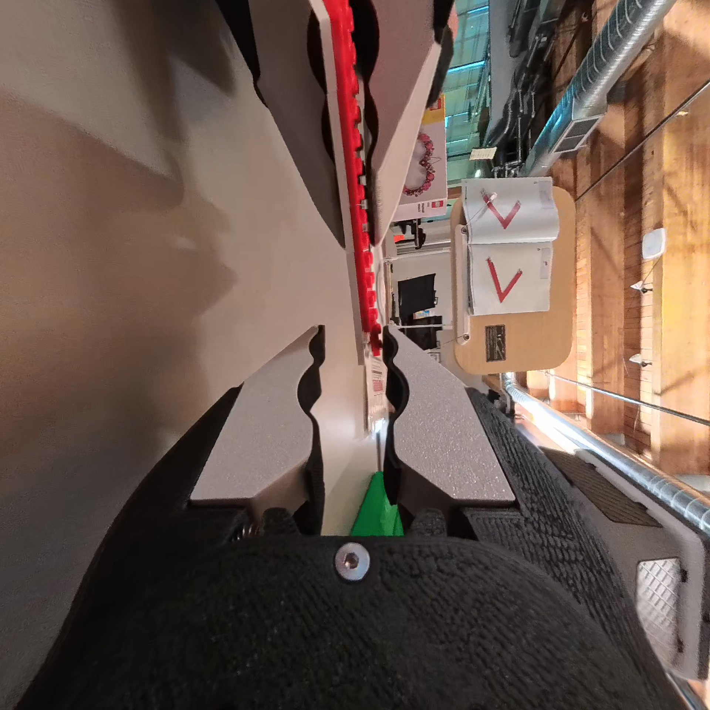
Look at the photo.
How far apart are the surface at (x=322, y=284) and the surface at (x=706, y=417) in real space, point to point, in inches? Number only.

165.6

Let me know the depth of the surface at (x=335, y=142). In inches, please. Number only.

3.9

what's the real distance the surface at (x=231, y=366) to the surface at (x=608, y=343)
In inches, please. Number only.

202.8

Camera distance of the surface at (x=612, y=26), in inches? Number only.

103.6

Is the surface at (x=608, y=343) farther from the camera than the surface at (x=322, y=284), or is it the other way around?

surface at (x=608, y=343)

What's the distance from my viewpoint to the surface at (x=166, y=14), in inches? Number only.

4.6

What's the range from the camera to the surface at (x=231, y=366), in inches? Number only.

5.8

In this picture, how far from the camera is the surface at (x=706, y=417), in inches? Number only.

109.8

